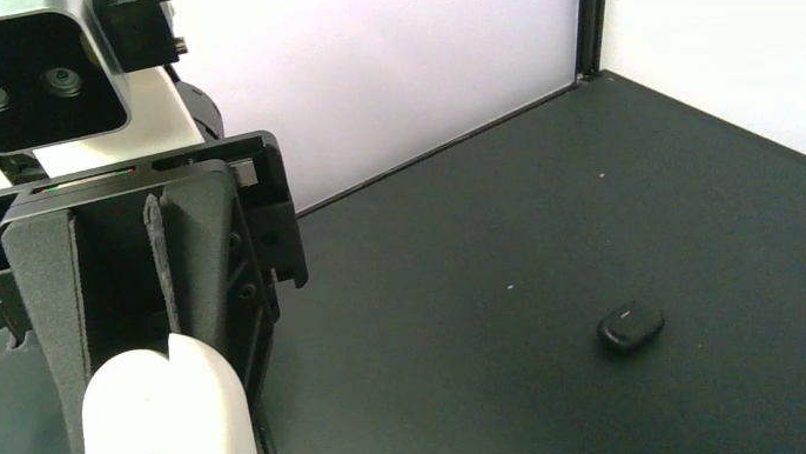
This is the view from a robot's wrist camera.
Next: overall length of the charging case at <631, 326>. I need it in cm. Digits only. 6.6
